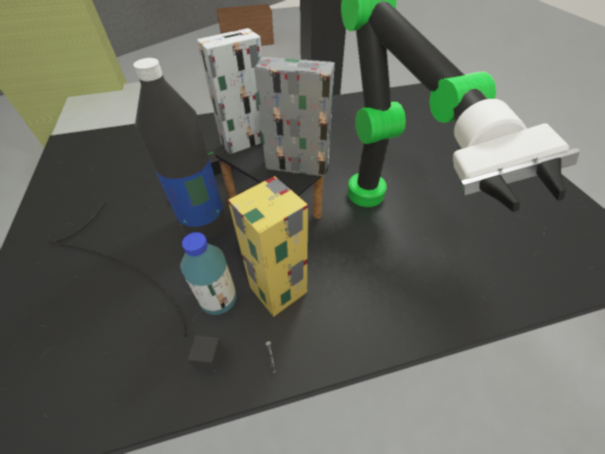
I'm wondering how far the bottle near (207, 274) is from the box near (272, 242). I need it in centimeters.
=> 11.8
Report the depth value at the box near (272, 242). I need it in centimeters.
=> 38.1
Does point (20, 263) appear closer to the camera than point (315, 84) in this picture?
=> no
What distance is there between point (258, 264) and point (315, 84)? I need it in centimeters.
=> 24.8
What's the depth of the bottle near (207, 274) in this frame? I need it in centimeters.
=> 43.5
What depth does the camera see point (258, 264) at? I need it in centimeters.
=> 42.3
